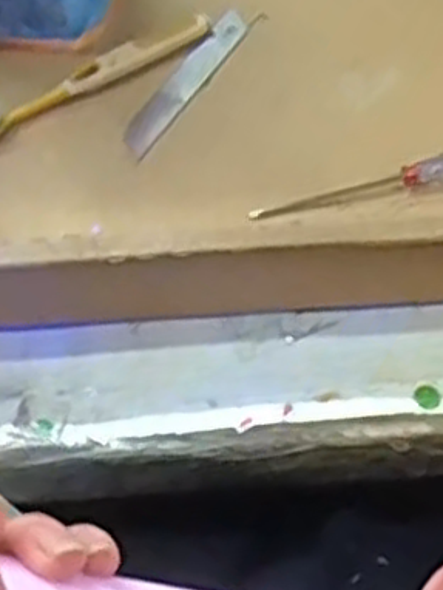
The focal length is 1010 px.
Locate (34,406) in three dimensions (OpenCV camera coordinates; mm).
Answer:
(-77, 46, 425)

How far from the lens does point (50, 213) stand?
468 mm

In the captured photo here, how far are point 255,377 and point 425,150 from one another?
136 mm

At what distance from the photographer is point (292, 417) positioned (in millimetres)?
413

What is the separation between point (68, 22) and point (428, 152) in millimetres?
185

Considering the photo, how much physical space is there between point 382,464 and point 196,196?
149 millimetres

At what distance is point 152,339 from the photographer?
438 millimetres

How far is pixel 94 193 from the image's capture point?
0.471 meters

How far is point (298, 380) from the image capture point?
1.383 feet

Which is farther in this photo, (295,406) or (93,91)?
(93,91)

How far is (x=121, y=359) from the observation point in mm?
434

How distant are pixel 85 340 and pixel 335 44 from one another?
197 millimetres

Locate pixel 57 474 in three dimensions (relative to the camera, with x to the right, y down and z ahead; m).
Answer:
(-0.066, 0.073, 0.421)

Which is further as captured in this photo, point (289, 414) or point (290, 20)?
point (290, 20)

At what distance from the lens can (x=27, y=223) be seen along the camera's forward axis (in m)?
0.465

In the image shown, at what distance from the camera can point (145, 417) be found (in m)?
0.420

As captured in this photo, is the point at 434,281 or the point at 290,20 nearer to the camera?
the point at 434,281

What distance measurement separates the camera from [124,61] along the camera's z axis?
0.494 m

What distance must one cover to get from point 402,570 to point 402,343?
15.3 cm

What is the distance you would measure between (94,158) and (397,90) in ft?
0.491

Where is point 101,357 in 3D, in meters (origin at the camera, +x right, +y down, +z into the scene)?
(-0.051, 0.026, 0.436)
